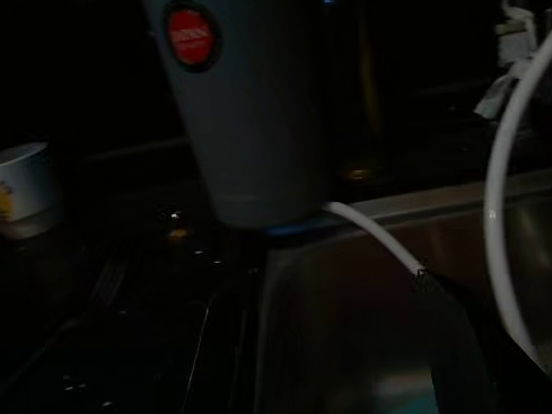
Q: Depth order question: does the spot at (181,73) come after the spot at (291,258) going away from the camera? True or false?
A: False
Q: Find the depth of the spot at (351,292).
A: 40.9 cm
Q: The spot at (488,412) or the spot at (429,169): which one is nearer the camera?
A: The spot at (488,412)
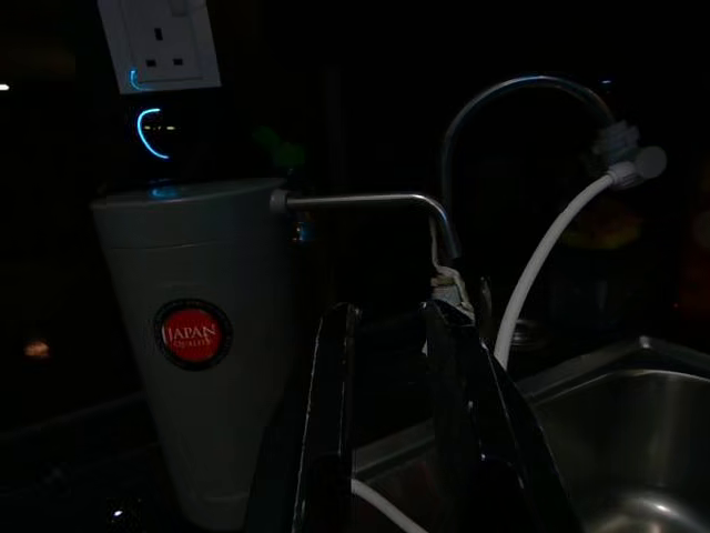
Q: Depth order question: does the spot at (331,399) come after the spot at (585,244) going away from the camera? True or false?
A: False
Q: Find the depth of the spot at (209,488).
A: 31.6 cm
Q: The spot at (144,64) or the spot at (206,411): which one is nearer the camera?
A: The spot at (206,411)
